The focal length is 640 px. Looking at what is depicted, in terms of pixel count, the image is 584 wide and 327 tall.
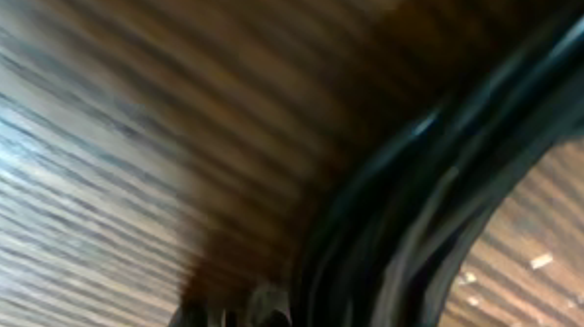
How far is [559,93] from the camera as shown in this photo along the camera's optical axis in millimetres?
65

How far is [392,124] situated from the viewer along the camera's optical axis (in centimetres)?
7.1

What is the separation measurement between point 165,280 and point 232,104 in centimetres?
3.4

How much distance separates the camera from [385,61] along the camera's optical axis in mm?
64

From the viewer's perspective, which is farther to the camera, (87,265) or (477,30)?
(87,265)

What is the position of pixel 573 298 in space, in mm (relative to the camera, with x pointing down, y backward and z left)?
(21, -105, -44)

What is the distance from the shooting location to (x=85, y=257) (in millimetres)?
84

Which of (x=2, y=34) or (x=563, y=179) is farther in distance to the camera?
(x=563, y=179)

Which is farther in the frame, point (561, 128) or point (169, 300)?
point (169, 300)

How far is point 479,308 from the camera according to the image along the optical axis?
104 mm

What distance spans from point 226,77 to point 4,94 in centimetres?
2.3

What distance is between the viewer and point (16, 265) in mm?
83

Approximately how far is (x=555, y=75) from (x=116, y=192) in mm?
49

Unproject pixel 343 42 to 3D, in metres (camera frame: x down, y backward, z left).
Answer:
(-0.012, -0.062, -0.005)

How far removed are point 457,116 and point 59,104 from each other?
41 millimetres

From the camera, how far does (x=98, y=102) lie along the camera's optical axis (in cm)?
6.4

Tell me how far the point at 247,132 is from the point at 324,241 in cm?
2.0

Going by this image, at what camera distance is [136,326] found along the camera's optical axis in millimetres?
98

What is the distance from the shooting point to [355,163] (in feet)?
0.244

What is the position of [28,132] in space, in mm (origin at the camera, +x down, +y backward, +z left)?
(-3, -66, 28)

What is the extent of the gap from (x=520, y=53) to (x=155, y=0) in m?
0.035
